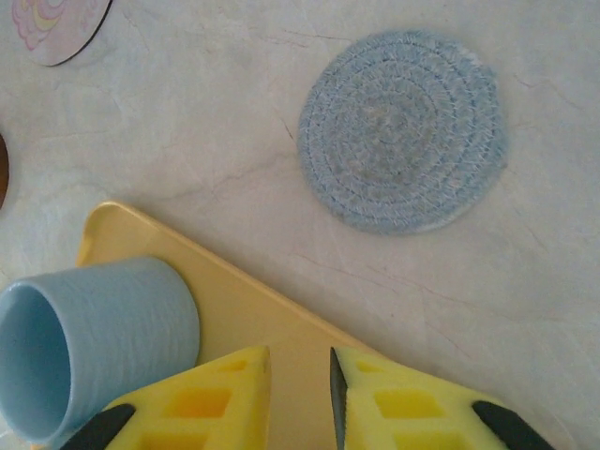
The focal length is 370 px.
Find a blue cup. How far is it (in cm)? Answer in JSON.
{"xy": [92, 333], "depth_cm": 19.0}
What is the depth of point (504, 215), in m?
0.169
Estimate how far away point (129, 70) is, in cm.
29.3
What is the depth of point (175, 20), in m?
0.270
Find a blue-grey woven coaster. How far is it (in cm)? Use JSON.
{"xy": [403, 141], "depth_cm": 19.1}
